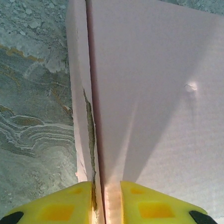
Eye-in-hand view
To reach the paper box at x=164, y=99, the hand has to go right.
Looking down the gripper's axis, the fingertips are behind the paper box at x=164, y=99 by 4.1 centimetres.
